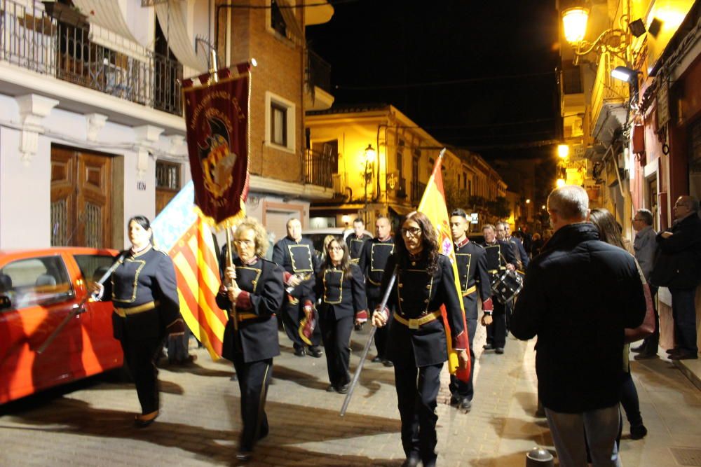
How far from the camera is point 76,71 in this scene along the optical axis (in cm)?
1152

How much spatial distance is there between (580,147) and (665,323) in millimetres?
16498

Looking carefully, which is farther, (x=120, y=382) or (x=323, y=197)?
(x=323, y=197)

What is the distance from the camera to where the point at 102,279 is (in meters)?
5.86

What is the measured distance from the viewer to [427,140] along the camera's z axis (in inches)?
1474

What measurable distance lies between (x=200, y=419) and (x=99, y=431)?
943 millimetres

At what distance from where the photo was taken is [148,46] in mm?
12984

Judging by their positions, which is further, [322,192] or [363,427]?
[322,192]

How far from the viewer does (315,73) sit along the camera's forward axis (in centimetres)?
2180

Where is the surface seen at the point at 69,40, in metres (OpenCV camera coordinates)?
(-5.48, -3.75, 11.34)

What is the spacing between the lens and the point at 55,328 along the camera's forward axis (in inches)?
245

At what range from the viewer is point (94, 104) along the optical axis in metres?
10.8

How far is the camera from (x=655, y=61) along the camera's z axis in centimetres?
941

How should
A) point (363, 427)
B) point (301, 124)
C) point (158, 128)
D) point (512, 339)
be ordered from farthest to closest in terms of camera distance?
1. point (301, 124)
2. point (158, 128)
3. point (512, 339)
4. point (363, 427)

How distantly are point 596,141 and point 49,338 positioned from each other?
1634 centimetres

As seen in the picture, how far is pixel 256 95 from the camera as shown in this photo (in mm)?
17453

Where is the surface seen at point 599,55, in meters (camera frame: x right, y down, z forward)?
(7.94, -5.69, 18.62)

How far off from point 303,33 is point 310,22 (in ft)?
7.52

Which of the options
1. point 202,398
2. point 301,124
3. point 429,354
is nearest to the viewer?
point 429,354

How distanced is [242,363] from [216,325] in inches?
109

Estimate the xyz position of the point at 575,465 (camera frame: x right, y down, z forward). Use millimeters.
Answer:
(1230, 1266, 3182)

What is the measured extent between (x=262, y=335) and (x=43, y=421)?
272 centimetres

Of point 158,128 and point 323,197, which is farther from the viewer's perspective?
point 323,197
